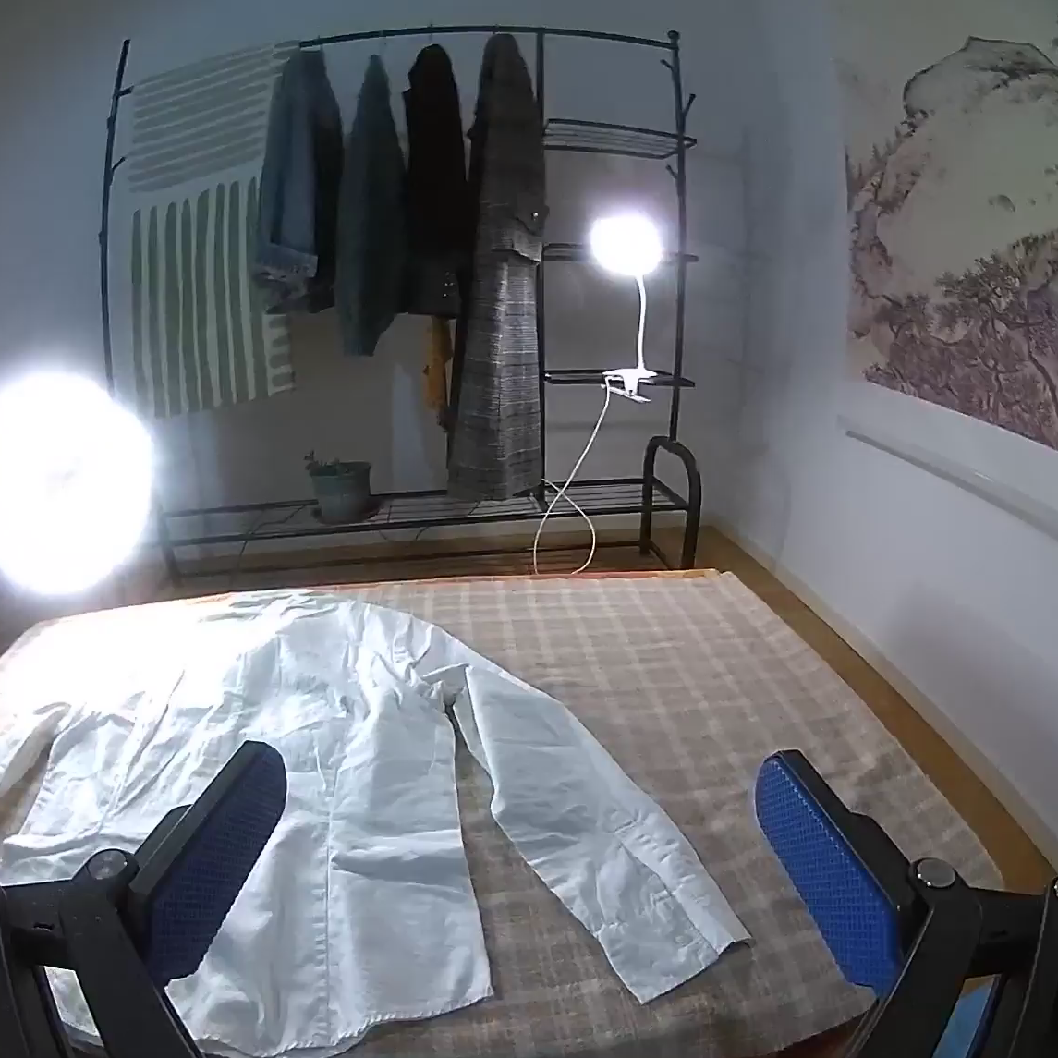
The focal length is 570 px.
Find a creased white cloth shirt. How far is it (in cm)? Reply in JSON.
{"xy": [350, 930], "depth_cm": 30.9}
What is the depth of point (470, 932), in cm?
32.2
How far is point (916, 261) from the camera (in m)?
0.783
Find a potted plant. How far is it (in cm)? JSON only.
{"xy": [339, 483], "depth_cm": 128.4}
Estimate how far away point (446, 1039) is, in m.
0.252
